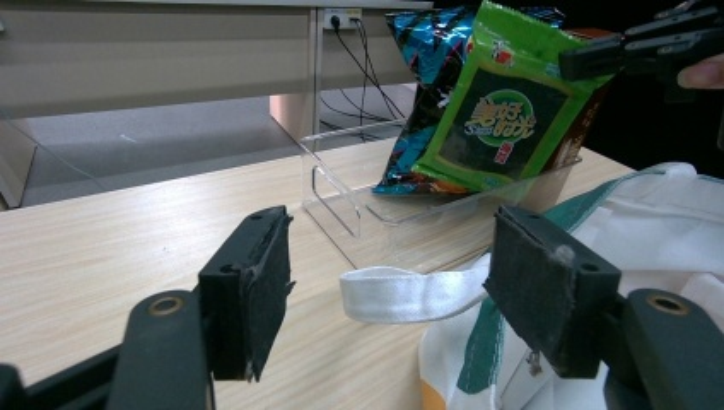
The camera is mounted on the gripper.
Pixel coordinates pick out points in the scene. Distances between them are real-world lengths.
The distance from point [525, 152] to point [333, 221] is 20.1 centimetres.
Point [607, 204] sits 25.9 centimetres from the camera.
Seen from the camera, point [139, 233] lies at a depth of 34.4 centimetres.
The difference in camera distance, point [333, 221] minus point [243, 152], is -139.2 centimetres.
